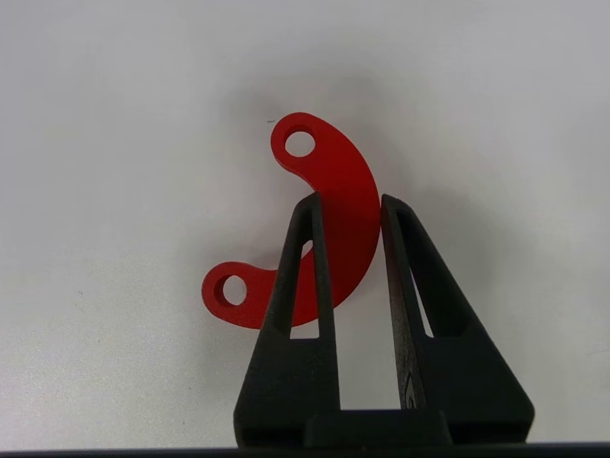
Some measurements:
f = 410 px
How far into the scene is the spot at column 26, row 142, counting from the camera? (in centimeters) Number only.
15.8
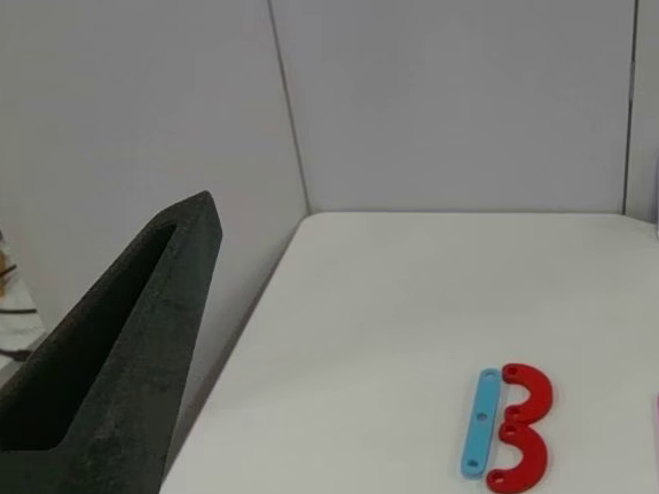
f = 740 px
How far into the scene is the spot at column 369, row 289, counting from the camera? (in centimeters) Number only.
81.7
